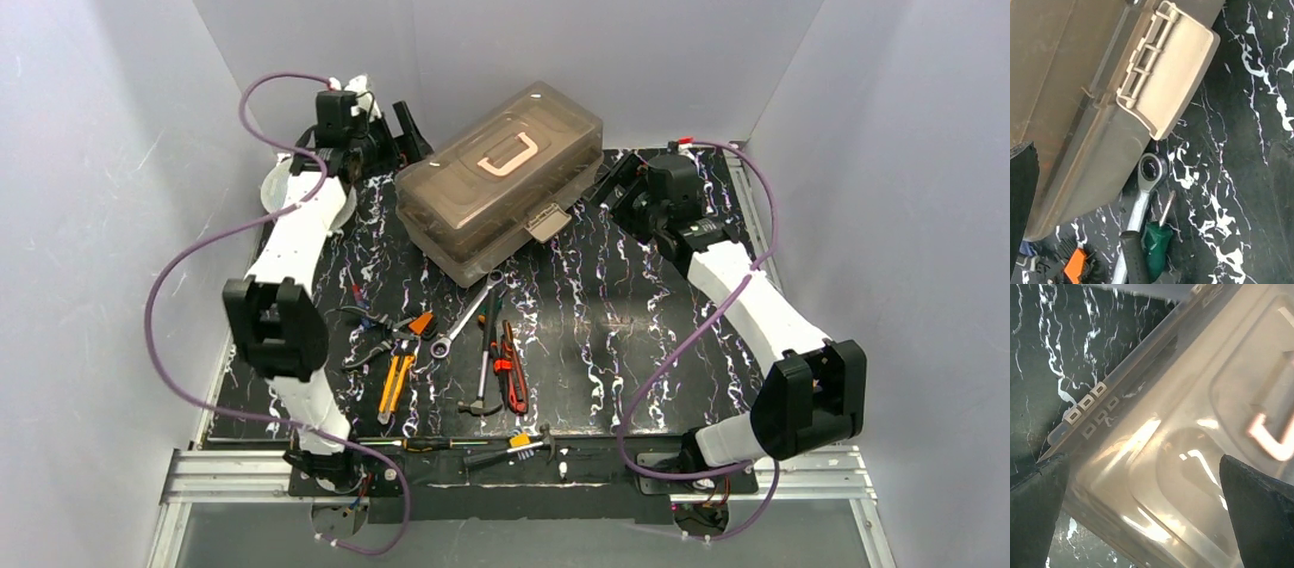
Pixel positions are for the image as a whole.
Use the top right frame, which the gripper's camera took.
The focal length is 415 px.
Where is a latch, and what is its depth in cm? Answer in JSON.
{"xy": [1164, 68], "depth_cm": 30.0}
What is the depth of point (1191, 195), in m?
0.403
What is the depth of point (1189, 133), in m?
0.404
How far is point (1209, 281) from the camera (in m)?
0.390
